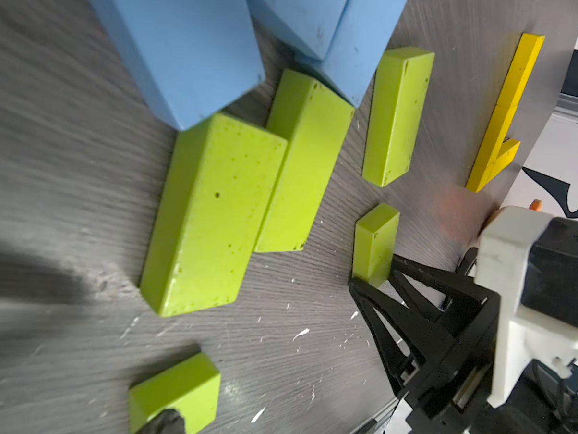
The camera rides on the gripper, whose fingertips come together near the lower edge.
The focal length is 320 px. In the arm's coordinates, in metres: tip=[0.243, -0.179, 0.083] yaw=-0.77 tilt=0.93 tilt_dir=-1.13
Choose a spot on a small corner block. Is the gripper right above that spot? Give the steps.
Small corner block: at (183, 390)
Where the gripper would land: (193, 303)
Gap right in the picture ≈ -0.020 m
Gap up in the picture ≈ -0.021 m
Picture right, in the arm's axes = (cos(yaw), sin(yaw)) = (cos(-0.77), sin(-0.77)) = (0.718, -0.696)
Picture up, in the arm's axes = (-sin(yaw), cos(yaw)) = (0.696, 0.718)
Move = gap right · picture right + gap up · picture up = -0.020 · (0.718, -0.696) + (-0.021) · (0.696, 0.718) = (-0.029, -0.001) m
Target = tip + move = (0.243, -0.179) + (-0.029, -0.001) = (0.214, -0.180) m
Distance to move = √((-0.029)² + (-0.001)²) = 0.029 m
Lined up (within 0.02 m)? 0.029 ≥ 0.02, so no
